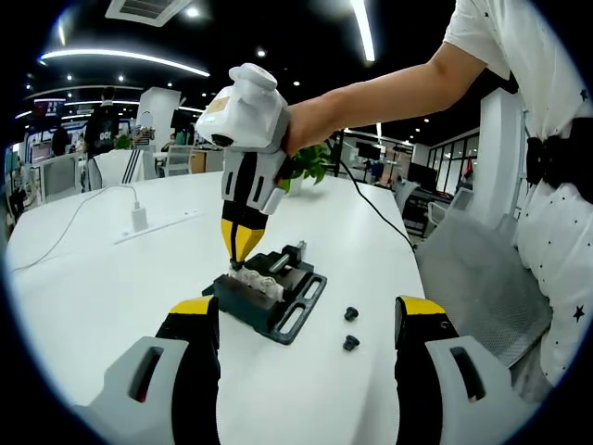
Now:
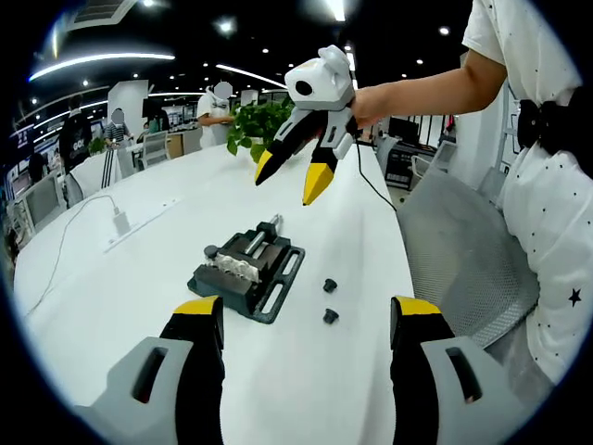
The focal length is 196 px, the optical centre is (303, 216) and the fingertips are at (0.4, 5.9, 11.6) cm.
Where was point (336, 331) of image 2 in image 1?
[355, 358]
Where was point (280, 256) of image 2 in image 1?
[303, 280]
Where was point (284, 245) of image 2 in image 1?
[308, 270]
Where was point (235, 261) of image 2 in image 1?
[261, 277]
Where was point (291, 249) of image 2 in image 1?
[313, 276]
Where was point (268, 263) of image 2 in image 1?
[292, 284]
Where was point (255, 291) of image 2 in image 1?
[276, 310]
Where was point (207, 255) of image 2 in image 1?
[232, 265]
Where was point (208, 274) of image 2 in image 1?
[230, 285]
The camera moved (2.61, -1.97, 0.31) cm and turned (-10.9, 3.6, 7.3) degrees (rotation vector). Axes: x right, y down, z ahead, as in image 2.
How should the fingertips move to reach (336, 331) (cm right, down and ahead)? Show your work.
Same point in image 1: (355, 358)
Lens distortion: too large to triangulate
Depth ≈ 20.1 cm
Right of the camera ≈ 3.9 cm
Down from the camera ≈ 13.7 cm
Offset = (right, down, depth) - fingertips = (3.9, 13.7, 20.1) - (0.4, 5.9, 11.6) = (3.5, 7.8, 8.5) cm
Between the fingers? no
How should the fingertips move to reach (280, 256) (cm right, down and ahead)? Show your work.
Same point in image 1: (303, 280)
Lens distortion: too large to triangulate
Depth ≈ 29.1 cm
Right of the camera ≈ -3.5 cm
Down from the camera ≈ 6.1 cm
Offset = (right, down, depth) - fingertips = (-3.5, 6.1, 29.1) - (0.4, 5.9, 11.6) = (-3.9, 0.2, 17.5) cm
Between the fingers? no
